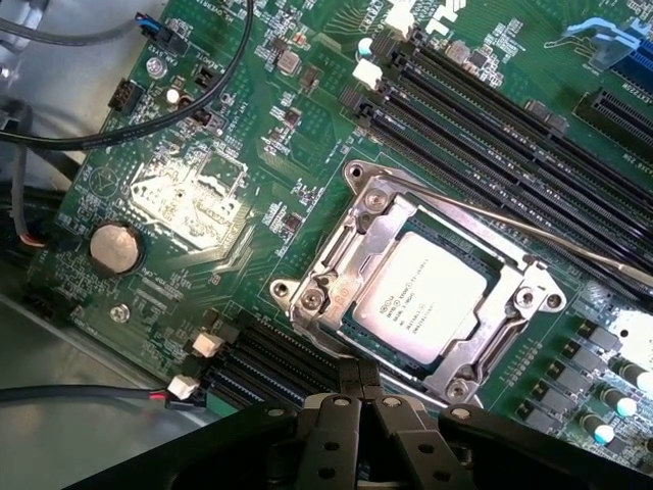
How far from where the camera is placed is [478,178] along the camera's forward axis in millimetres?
153

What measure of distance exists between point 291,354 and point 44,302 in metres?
0.103

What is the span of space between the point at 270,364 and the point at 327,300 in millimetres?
36

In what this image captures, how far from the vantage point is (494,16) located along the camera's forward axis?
14.7 centimetres

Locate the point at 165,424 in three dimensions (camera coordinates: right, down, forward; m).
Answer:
(-0.064, 0.070, 0.160)

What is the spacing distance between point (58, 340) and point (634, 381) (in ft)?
0.757

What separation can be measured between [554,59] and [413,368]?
129 millimetres

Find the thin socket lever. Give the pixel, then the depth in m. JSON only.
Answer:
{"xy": [532, 230], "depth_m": 0.134}

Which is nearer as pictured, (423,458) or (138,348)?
(423,458)

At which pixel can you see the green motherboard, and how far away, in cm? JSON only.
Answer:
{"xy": [205, 123], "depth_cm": 14.4}

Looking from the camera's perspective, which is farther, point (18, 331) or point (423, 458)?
point (18, 331)

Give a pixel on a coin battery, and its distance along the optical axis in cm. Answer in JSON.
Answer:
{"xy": [115, 247], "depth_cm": 16.1}

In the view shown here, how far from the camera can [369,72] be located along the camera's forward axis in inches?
5.31

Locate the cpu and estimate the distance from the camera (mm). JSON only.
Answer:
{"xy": [423, 296], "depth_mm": 154}

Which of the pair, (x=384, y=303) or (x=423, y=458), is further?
(x=384, y=303)

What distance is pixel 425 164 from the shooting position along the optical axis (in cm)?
15.3

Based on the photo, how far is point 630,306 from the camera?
15.8 centimetres

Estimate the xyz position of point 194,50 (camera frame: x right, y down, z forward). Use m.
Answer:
(-0.051, -0.077, 0.154)

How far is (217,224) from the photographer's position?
0.163m

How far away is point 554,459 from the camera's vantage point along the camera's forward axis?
7.8 centimetres

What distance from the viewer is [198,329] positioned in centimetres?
16.8
